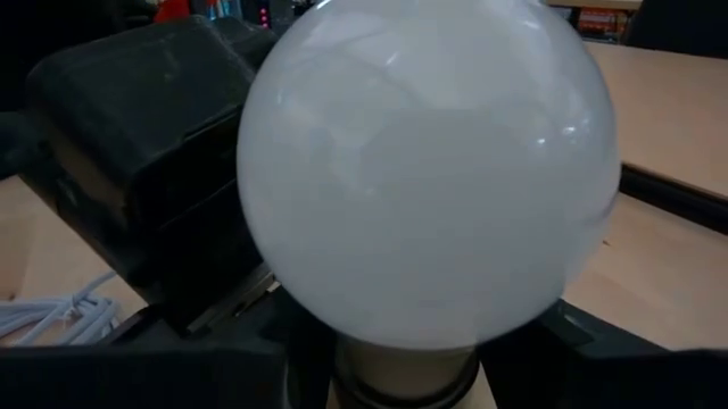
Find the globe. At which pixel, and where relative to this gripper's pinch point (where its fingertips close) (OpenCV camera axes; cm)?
[427, 170], offset (-0.2, -2.4, -5.8)

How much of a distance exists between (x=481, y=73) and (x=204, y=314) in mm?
116

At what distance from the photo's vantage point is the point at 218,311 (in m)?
0.130

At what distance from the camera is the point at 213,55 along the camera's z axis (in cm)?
9.9

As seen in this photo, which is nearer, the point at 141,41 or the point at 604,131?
the point at 604,131

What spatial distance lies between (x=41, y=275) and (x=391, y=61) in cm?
33.1

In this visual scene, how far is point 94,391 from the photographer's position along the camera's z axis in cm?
3.8

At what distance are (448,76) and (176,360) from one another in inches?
1.89

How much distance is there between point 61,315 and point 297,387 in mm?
248

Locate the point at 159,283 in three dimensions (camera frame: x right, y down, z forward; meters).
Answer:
(-0.065, 0.024, 0.116)

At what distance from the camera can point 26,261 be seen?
282 mm

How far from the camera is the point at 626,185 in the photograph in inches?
14.30

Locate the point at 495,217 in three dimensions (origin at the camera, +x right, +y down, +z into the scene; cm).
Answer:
(1.8, 0.1, 5.3)

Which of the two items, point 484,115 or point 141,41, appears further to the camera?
point 141,41

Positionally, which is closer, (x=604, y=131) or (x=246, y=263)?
(x=604, y=131)

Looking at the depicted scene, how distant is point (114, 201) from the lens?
89 millimetres

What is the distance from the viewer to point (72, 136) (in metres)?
0.081

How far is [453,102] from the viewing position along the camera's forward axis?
0.170 feet
